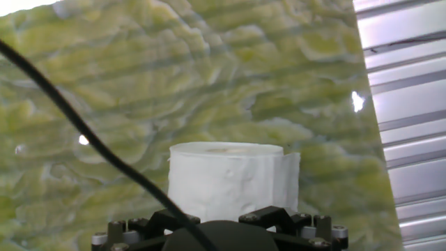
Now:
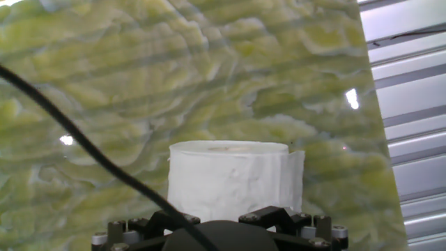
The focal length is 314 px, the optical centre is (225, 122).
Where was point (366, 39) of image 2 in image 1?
[363, 46]
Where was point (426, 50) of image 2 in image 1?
[422, 56]
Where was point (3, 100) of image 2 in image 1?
[18, 101]
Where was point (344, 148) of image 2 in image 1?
[340, 151]
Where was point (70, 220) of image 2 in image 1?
[78, 215]
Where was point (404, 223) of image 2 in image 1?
[399, 225]
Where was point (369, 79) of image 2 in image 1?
[365, 85]
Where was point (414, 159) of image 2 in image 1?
[409, 163]
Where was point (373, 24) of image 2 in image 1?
[372, 32]
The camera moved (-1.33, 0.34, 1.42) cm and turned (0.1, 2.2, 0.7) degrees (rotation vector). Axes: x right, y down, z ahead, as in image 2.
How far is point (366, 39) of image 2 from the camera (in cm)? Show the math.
Same point in image 1: (363, 46)
Lens distortion: small
Corrected for the turn = (363, 46) rotated by (-0.1, -2.2, -0.7) degrees = (348, 46)
Shift in x = 348 − 366 = -18 px
Pixels from centre = 348 − 225 = 123 px
Depth = (focal length × move right − pixels from centre × move ahead) / shift = (314 × (-1.33) − 123 × 1.42) / (-18) = (-417.62 − 174.66) / (-18) = -592.28 / (-18) = 32.9 cm
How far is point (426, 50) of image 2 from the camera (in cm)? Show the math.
Same point in image 1: (422, 56)
Lens distortion: small
Corrected for the turn = (422, 56) rotated by (-0.1, -2.2, -0.7) degrees = (405, 56)
Shift in x = 405 − 426 = -21 px
Pixels from centre = 405 − 225 = 180 px
Depth = (focal length × move right − pixels from centre × move ahead) / shift = (314 × (-1.33) − 180 × 1.42) / (-21) = (-417.62 − 255.6) / (-21) = -673.22 / (-21) = 32.1 cm
